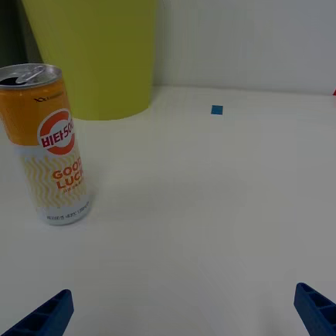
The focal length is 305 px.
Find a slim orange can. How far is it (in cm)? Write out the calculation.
Position in the image: (49, 146)
Edges: (24, 64), (60, 225)
Size in pixels = sqrt((60 - 24)^2 + (225 - 64)^2) = 165 px
Actual size: about 13.7 cm
Distance = focal length * actual size / size in pixels = 305 * 13.7 / 165 = 25.3 cm
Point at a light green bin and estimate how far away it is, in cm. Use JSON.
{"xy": [90, 33], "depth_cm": 38.2}
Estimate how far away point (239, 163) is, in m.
0.381
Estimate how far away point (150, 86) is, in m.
0.496
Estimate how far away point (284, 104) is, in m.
0.537
